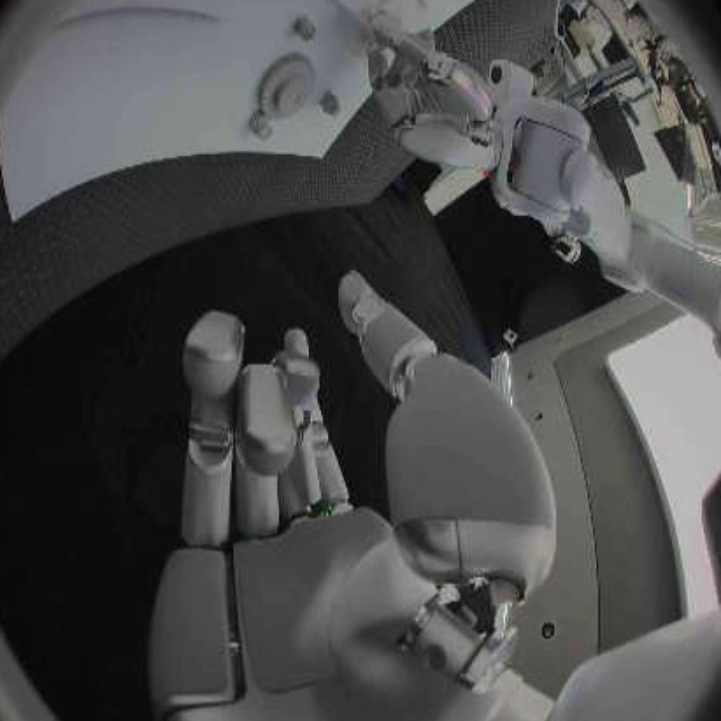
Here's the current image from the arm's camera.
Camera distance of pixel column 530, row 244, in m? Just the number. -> 2.099
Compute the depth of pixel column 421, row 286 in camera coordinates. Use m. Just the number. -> 1.759
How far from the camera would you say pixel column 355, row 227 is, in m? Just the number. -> 1.214
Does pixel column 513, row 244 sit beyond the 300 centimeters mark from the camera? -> No
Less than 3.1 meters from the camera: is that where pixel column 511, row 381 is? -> Yes
